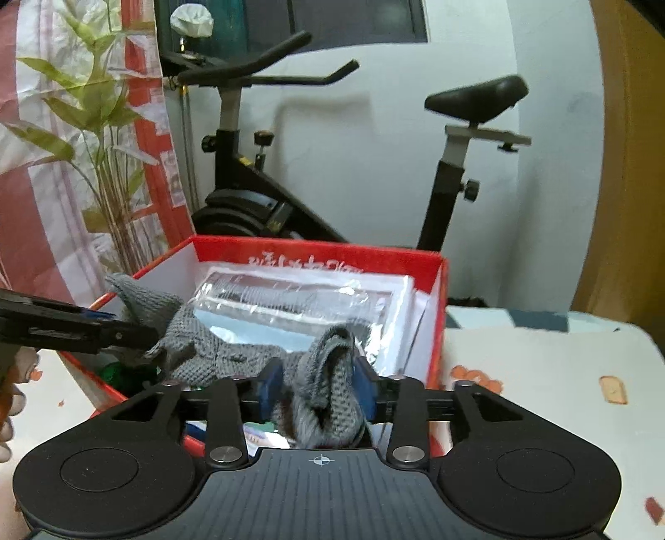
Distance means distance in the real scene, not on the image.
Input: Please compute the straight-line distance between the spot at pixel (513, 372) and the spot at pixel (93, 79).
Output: 858 millimeters.
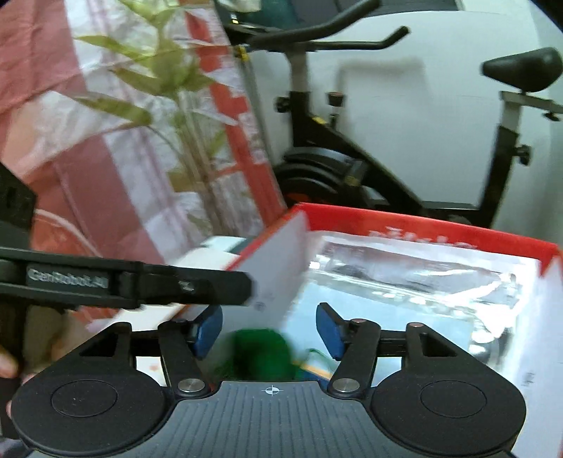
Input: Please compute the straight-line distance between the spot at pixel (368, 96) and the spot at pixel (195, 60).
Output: 615 millimeters.
